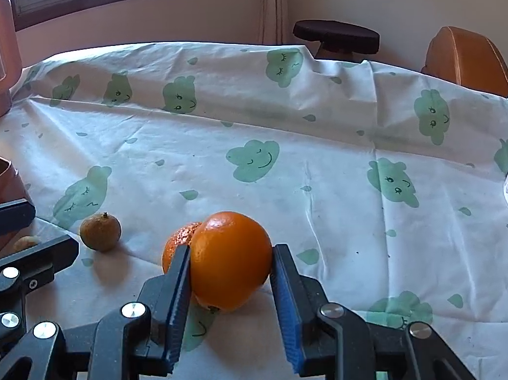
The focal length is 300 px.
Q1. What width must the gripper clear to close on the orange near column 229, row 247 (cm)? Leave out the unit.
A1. 3

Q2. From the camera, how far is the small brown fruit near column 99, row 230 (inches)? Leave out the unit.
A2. 7

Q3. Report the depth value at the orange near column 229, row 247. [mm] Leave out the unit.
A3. 106

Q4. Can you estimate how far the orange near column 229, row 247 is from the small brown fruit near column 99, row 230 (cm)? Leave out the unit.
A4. 11

